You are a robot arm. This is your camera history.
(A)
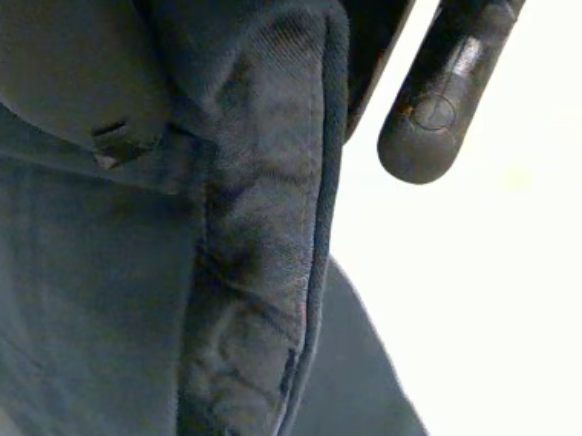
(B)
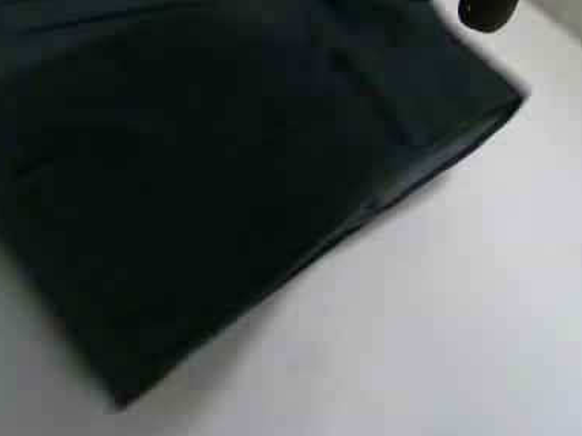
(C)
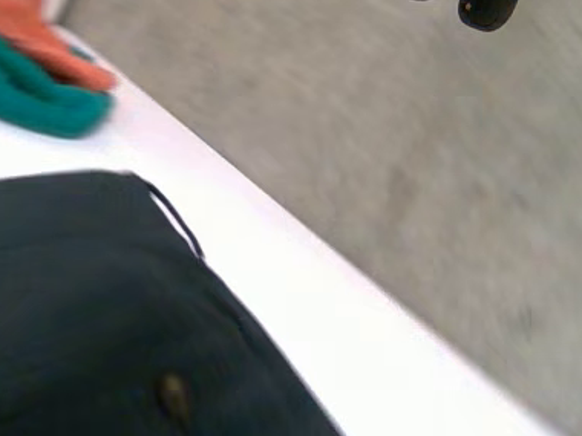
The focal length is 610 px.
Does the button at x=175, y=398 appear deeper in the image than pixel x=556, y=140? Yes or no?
No
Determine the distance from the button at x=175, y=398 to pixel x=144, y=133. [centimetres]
42.3
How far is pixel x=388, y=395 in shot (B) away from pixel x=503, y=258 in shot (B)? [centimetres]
11.4
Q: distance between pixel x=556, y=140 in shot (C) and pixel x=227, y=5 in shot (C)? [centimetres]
43.2
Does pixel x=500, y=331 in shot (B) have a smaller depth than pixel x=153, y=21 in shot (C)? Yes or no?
Yes
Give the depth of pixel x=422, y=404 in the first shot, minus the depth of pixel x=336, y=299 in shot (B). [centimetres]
28.9
